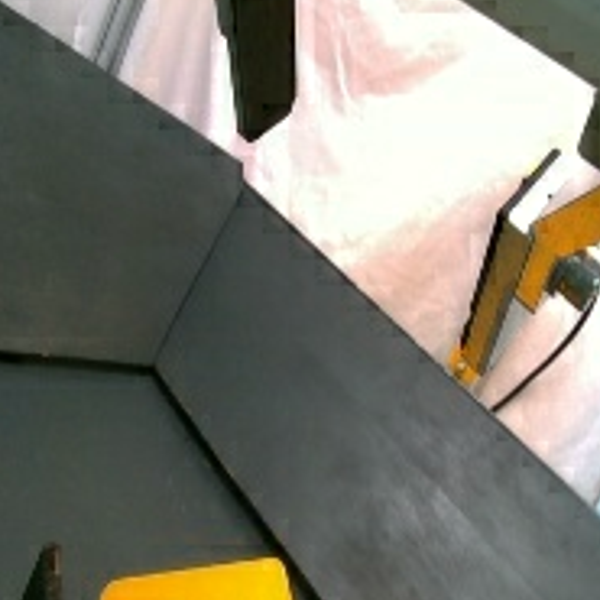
Depth estimate for the spot at <455, 368>, please.
(1) 0.525 m
(2) 0.362 m
(3) 1.105 m
(4) 0.762 m
Answer: (1) 0.525 m
I need to know: is the spot at <423, 21> nearer the camera than the spot at <306, 306> is?
(1) No
(2) Yes
Answer: (1) No
Find the distance between the spot at <358, 338> and the camera.
(1) 0.917 m
(2) 0.499 m
Answer: (2) 0.499 m
Estimate how far from the lens the spot at <296, 300> is.
(1) 0.528 m
(2) 0.334 m
(3) 0.836 m
(4) 1.323 m
Answer: (1) 0.528 m
the camera and the spot at <484, 300> less than 0.15 m apart?
(1) No
(2) Yes
Answer: (2) Yes
Looking at this photo, what's the depth of the spot at <257, 329>?
(1) 1.297 m
(2) 0.507 m
(3) 0.811 m
Answer: (2) 0.507 m
